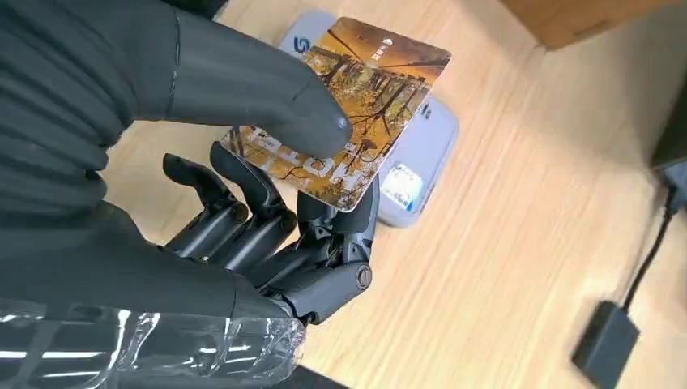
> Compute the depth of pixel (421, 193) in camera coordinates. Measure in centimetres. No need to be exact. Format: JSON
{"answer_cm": 23}
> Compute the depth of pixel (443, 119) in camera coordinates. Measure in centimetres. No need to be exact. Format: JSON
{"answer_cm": 24}
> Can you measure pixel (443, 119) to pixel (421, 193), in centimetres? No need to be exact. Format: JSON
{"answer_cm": 5}
